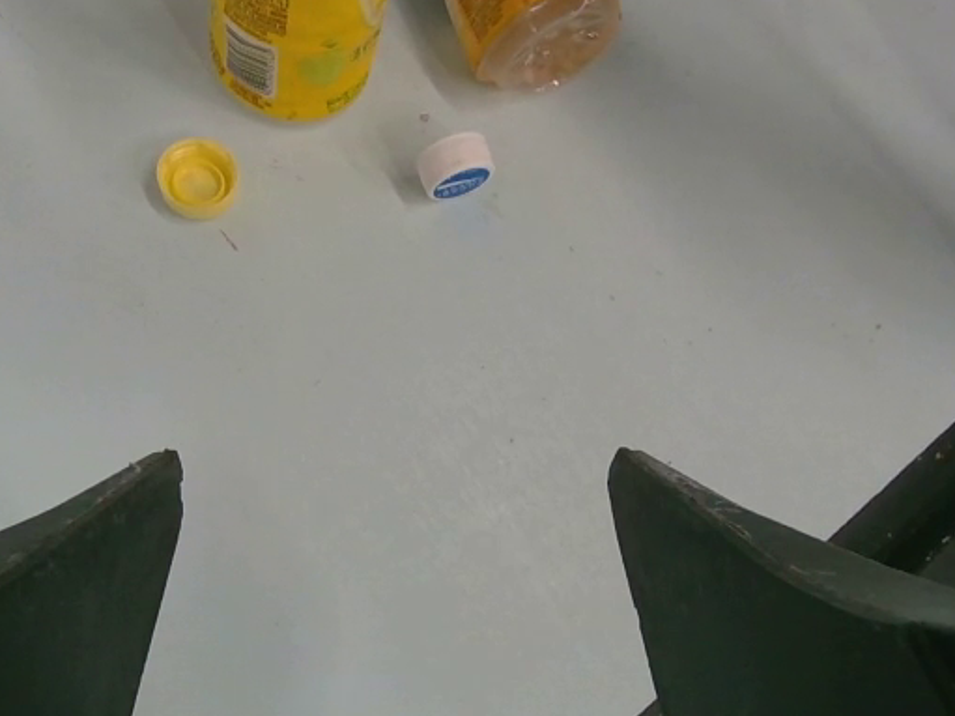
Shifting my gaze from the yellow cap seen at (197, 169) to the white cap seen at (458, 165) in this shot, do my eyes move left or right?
right

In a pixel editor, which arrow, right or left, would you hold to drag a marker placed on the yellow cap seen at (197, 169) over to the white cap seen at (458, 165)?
right

